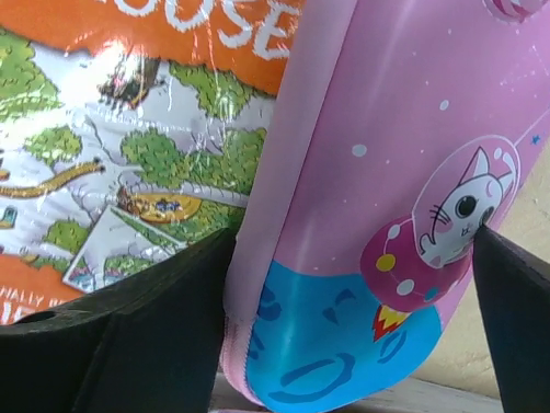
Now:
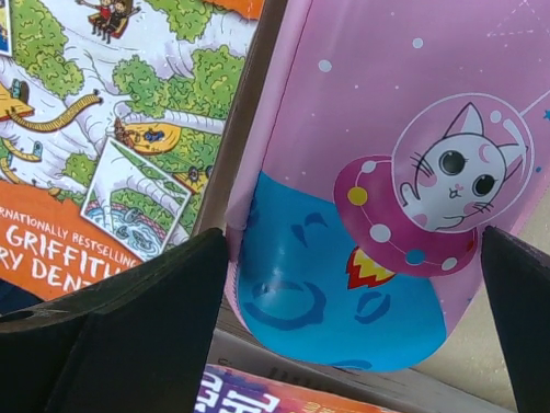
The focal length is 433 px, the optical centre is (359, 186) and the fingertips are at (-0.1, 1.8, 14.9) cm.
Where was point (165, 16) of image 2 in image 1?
[195, 93]
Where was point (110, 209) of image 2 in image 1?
[103, 275]
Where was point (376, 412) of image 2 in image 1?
out of view
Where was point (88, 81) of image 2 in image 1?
[87, 149]
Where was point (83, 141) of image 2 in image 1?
[75, 209]
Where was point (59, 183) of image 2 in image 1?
[37, 250]
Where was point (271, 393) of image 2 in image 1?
out of view
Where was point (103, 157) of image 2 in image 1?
[100, 225]
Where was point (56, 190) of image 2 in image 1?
[32, 256]
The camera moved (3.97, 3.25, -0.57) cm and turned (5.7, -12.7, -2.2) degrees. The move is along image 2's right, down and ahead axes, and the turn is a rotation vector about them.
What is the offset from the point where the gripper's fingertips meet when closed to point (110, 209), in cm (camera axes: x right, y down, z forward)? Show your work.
In image 1: (103, 275)
Lens distortion: small
Without the rotation = (103, 275) rotated by (-5.7, 12.7, 2.2) degrees = (211, 302)
Parallax in x = 211 - 110 = 101 px
Pixels from centre = 211 - 359 = -148 px
Depth = (focal length * move right - pixels from centre * move ahead) / parallax = (433 * 3.97 - (-148) * (-0.57)) / 101 = (1719.01 - 84.36) / 101 = 1634.65 / 101 = 16.2 cm
Right of the camera = (x - centre x) * depth / focal length = (110 - 359) * 16.2 / 433 = -9.3 cm
Down from the camera = (y - centre y) * depth / focal length = (209 - 186) * 16.2 / 433 = 0.9 cm
Offset = (right, down, depth) - fingertips = (-9.3, 0.9, 16.2) - (-0.1, 1.8, 14.9) = (-9.2, -0.9, 1.3) cm
Between the fingers? no
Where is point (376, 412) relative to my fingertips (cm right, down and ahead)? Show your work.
In image 1: out of view, so can't triangulate
Estimated depth ≈ 19.2 cm
Right of the camera = (x - centre x) * depth / focal length = (376 - 359) * 19.2 / 433 = 0.8 cm
Down from the camera = (y - centre y) * depth / focal length = (412 - 186) * 19.2 / 433 = 10.0 cm
Offset = (right, down, depth) - fingertips = (0.8, 10.0, 19.2) - (-0.1, 1.8, 14.9) = (0.9, 8.2, 4.3) cm
Between the fingers? no
